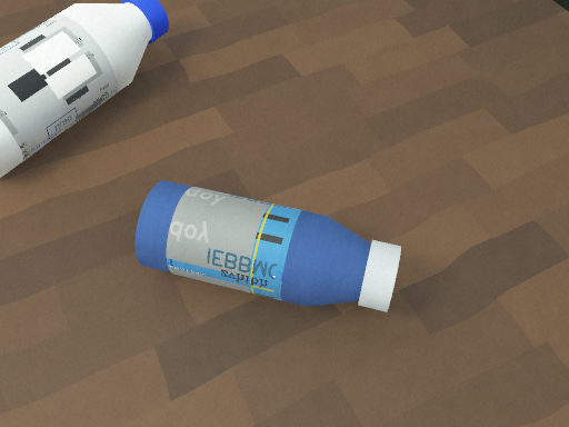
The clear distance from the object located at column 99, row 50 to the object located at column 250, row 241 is 8.3 cm.
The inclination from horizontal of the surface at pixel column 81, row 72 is 63 deg.
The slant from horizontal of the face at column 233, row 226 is 13 deg.
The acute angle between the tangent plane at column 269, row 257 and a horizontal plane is 39 deg.
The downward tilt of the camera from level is 54 deg.
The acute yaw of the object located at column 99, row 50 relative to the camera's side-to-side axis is 53 deg.
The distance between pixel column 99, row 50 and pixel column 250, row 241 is 15.4 cm.
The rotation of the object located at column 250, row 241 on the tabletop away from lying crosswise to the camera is 16 deg.
